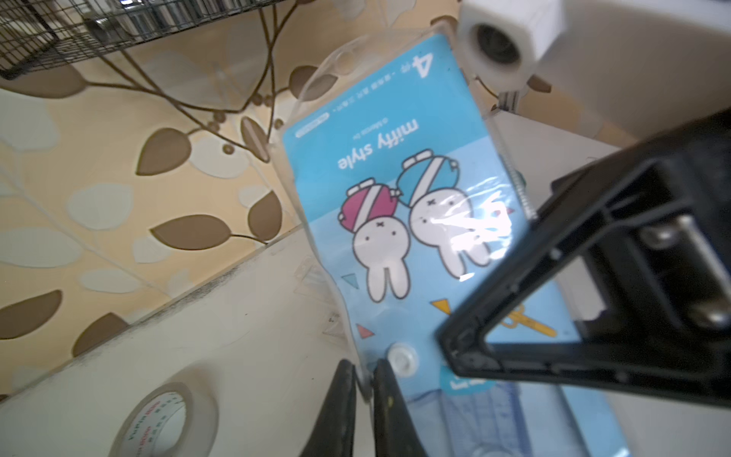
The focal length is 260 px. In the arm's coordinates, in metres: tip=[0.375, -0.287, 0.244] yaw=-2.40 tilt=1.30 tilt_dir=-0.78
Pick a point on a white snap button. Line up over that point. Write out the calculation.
White snap button: at (402, 358)
Where the gripper would land: (369, 383)
Offset right in the image: about 0.014 m
Offset up in the image: about 0.005 m
Image right, in the arm's axes = (cos(yaw), sin(yaw)) = (cos(-2.40), sin(-2.40)) = (-0.737, -0.675)
Image up, in the arm's axes = (-sin(yaw), cos(yaw)) = (0.675, -0.737)
Move = offset right * image right + offset up * image up = 0.014 * (-0.737, -0.675) + 0.005 * (0.675, -0.737) = (-0.007, -0.013) m
New position = tip + move = (0.375, -0.287) + (-0.007, -0.013) = (0.368, -0.300) m
Distance to move = sqrt((-0.007)^2 + (-0.013)^2) = 0.015 m
Lined up to begin with (within 0.02 m)? 0.015 < 0.02, so yes
